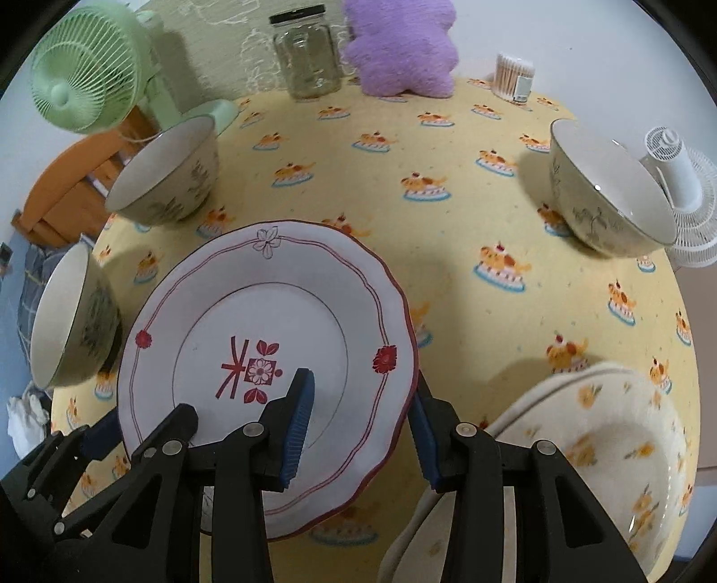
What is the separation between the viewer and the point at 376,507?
0.385ft

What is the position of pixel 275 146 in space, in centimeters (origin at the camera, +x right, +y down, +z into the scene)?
(-8.5, -16.9, 24.7)

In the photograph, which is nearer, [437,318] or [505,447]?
[505,447]

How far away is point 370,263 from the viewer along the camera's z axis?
0.136 meters

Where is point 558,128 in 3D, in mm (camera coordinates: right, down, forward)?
(146, -129, 128)

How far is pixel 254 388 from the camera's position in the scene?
5.58 inches

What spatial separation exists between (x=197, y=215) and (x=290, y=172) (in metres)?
0.097

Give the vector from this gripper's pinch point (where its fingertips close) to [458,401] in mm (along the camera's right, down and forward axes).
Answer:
(53, 14, 6)

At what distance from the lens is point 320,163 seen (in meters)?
0.223

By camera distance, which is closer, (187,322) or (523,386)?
(523,386)

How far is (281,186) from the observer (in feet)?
0.712

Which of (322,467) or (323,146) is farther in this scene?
(323,146)

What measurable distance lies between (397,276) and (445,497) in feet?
0.411

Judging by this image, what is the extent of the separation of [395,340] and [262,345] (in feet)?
0.259

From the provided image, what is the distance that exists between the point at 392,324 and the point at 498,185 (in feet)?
0.546

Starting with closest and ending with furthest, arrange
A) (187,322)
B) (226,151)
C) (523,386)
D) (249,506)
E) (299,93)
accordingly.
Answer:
(249,506) < (523,386) < (187,322) < (226,151) < (299,93)

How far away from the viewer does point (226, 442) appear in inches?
2.72

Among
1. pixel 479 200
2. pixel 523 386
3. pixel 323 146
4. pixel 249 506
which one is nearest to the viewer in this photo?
pixel 249 506

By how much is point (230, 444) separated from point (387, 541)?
0.108m

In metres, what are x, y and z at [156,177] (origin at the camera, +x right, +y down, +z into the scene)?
(-0.206, -0.134, 0.206)

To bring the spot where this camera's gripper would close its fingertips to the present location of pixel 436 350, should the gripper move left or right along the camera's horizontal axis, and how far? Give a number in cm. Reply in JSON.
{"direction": "right", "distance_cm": 4.3}

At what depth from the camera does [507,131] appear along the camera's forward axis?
22.6 cm

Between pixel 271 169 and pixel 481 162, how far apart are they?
19.4cm

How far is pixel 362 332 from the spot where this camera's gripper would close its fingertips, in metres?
0.025

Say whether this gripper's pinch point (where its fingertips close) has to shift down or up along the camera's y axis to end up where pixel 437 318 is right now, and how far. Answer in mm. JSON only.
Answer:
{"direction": "up", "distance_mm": 30}

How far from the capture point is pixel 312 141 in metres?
0.241

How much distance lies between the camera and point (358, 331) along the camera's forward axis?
0.432 feet
